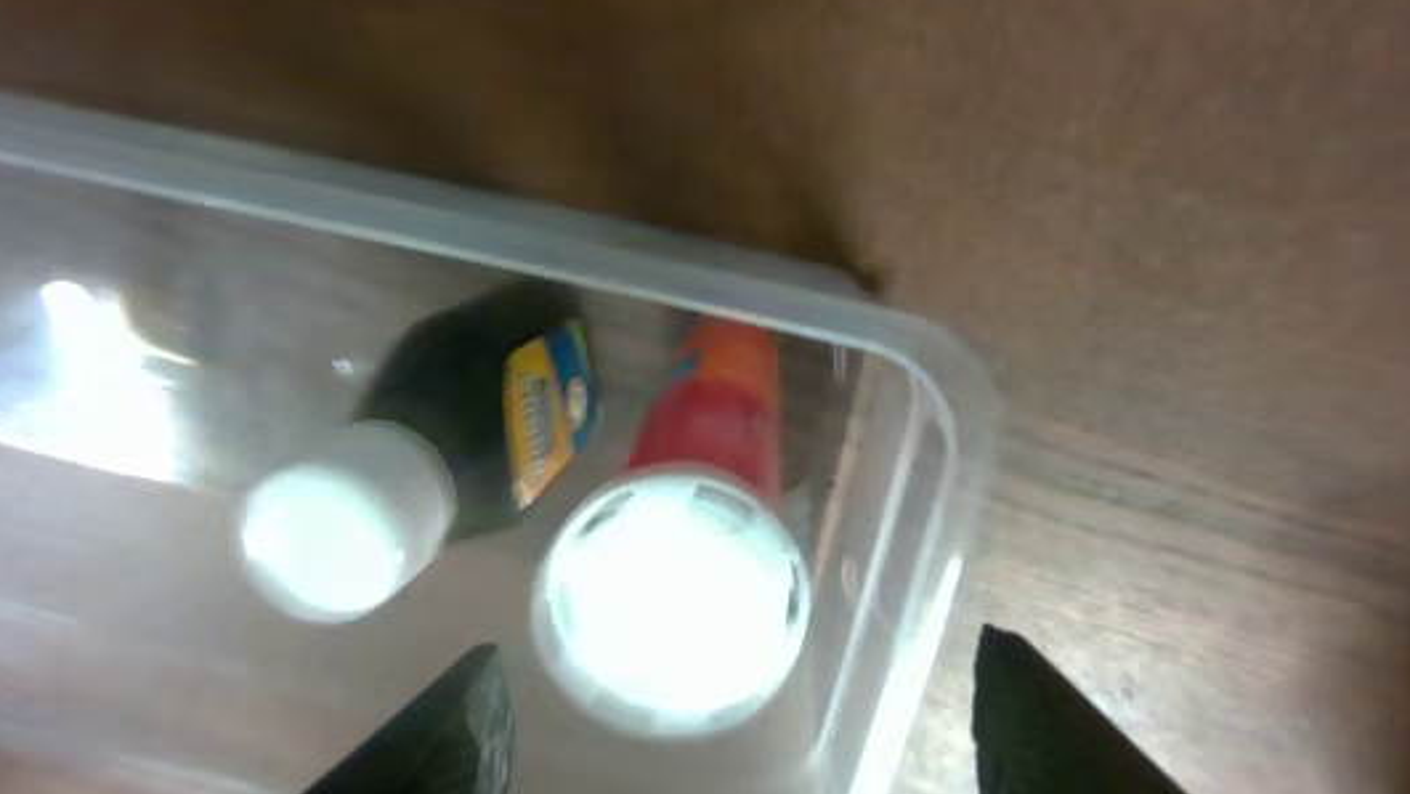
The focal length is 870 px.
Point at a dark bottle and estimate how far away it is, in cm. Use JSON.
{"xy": [428, 474], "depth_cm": 15.6}
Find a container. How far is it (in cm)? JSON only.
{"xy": [91, 673], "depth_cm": 31.3}
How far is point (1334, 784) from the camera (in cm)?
26.5
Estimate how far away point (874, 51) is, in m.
0.222
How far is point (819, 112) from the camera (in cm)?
22.7
